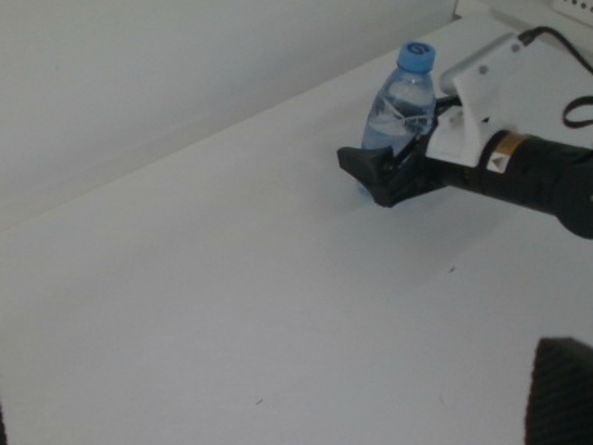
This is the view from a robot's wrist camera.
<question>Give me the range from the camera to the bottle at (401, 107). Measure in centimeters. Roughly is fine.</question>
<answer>Roughly 64 centimeters from the viewpoint.</answer>
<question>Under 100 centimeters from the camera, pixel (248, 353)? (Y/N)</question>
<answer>Y</answer>
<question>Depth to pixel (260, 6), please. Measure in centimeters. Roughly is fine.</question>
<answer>Looks like 75 centimeters.</answer>
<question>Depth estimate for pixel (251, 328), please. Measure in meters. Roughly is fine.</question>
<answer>Approximately 0.56 meters.</answer>
